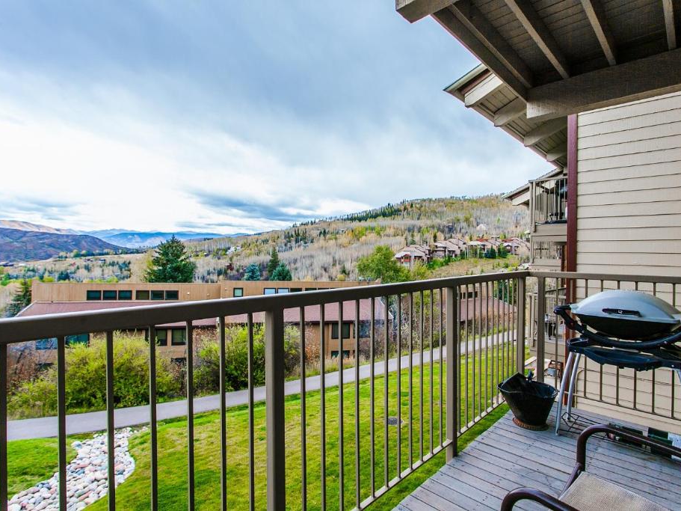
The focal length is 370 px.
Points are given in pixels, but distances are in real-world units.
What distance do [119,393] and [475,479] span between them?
1.98 metres

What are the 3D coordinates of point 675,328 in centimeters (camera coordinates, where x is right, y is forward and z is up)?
(179, 198, -39)

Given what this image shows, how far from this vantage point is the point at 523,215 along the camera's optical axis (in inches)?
689

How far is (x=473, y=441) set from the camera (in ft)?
8.02

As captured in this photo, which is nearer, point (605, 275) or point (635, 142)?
point (605, 275)

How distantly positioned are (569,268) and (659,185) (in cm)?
122

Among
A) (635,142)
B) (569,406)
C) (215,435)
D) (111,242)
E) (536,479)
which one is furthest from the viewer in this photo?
(111,242)

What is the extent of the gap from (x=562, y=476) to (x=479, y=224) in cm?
1897

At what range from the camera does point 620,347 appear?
2103 millimetres

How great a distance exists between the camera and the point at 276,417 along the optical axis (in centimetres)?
136

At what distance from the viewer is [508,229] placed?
18.4 metres

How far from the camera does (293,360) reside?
3.25 meters

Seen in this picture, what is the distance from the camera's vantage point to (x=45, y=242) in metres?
15.5

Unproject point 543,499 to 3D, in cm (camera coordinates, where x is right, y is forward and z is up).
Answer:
(57, 105, -69)

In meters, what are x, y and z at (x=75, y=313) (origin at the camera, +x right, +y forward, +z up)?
(-0.65, 0.92, -0.14)

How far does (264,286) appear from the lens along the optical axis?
15709 mm

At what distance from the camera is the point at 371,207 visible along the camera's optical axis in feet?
88.9

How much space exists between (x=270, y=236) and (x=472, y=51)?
19.5m

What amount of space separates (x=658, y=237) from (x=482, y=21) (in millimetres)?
3286

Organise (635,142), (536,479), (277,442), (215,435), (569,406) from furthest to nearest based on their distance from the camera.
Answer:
1. (215,435)
2. (635,142)
3. (569,406)
4. (536,479)
5. (277,442)

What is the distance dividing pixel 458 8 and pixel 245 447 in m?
6.20

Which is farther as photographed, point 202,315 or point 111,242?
point 111,242

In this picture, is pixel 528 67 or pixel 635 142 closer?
pixel 528 67
